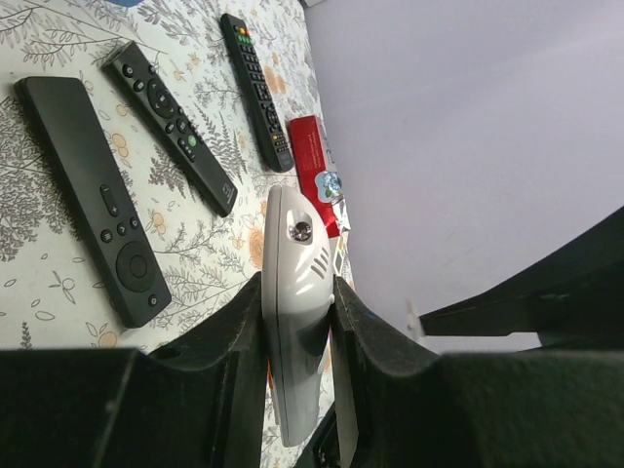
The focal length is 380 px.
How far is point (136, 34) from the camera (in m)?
0.292
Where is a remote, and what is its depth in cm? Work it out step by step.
Position in the image: (57, 104)
Opposite edges: (45, 77), (150, 319)
Size in the image = √((150 − 45)² + (319 − 77)²) = 264 px
True size ≈ 14.9 cm
Distance from the camera = focal length × true size ÷ size in the image = 380 × 14.9 ÷ 264 = 21.4 cm
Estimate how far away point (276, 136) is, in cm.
45.5
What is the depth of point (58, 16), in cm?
23.0
